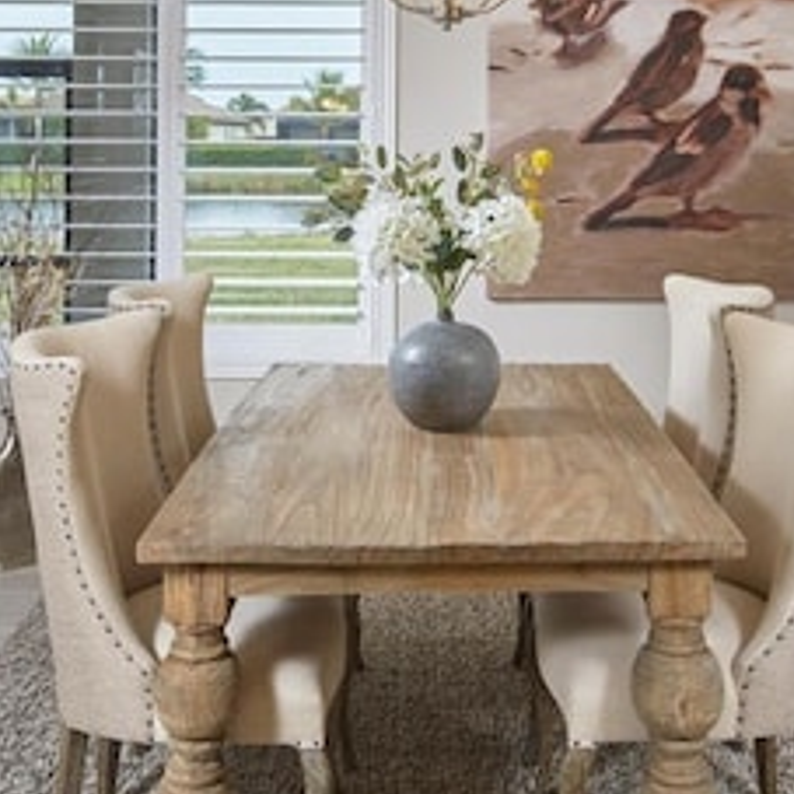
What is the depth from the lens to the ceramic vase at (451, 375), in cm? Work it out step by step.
Edge pixels: (444, 317), (444, 433)
Physical span across the view: about 22.8 cm
Apparent span = 433 - 317 = 116 px
Focal length: about 1530 px
Distance = focal length * physical span / apparent span = 1530 * 22.8 / 116 = 300.7 cm
